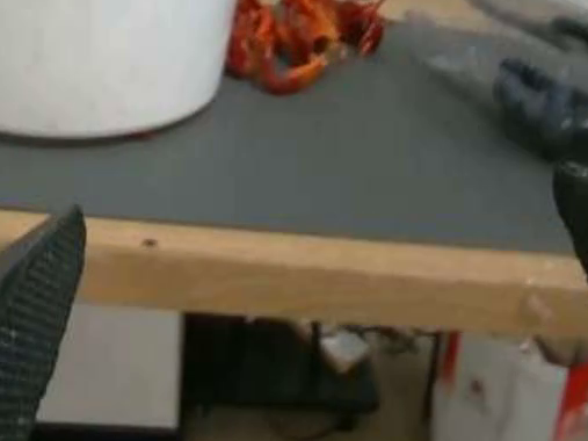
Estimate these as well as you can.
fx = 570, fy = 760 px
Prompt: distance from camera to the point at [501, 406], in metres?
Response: 1.117 metres

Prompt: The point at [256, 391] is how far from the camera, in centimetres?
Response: 124.6 centimetres

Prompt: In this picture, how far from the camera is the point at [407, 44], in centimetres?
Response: 55.0 centimetres

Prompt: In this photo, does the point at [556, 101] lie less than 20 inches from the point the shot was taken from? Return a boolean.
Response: true

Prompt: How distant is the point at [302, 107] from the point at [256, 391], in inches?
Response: 36.9 inches

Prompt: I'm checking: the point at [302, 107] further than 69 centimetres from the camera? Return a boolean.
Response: false

